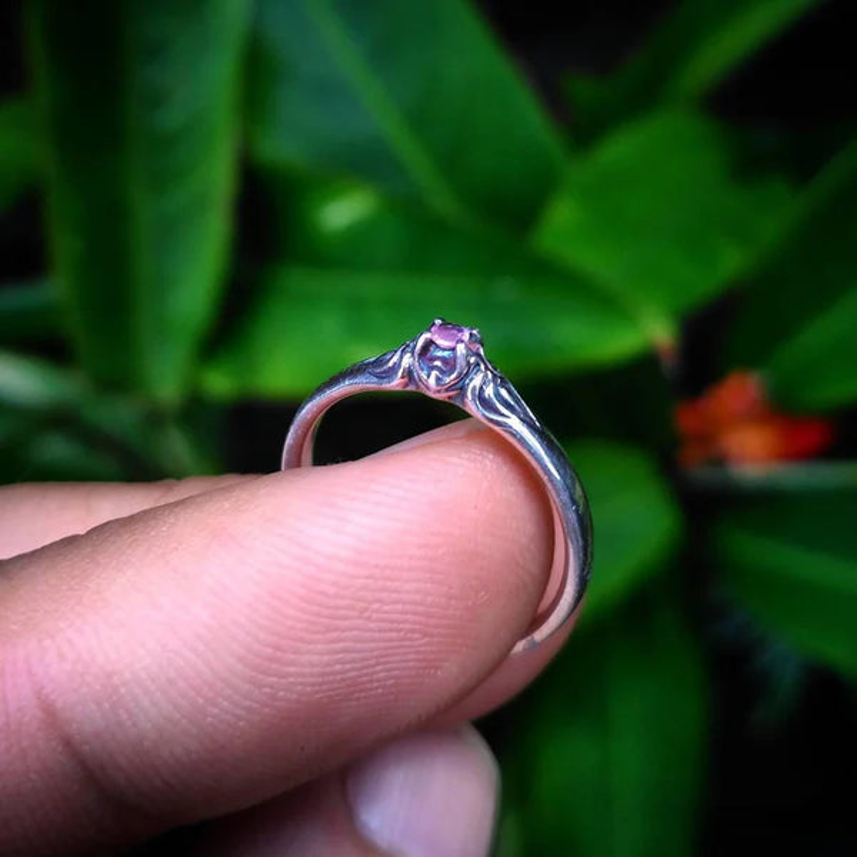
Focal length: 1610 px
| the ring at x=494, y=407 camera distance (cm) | 9.6 |
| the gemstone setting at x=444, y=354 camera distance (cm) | 9.7 |
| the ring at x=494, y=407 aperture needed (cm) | 1.8 |
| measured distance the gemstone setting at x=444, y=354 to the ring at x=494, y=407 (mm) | 4 |
